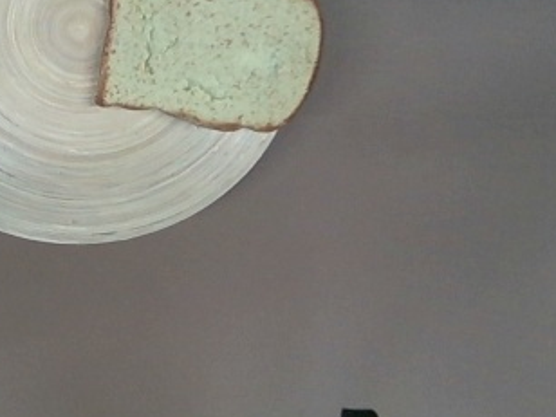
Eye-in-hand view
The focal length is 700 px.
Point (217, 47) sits 18 in from the camera.
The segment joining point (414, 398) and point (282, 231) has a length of 9 in.
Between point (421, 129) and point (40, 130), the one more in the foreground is point (40, 130).
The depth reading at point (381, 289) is 24 in.
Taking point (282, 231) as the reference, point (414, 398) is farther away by 4 in.
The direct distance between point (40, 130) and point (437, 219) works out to 13 in.
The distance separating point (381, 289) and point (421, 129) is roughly 6 in.
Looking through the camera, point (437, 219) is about 24 in away.
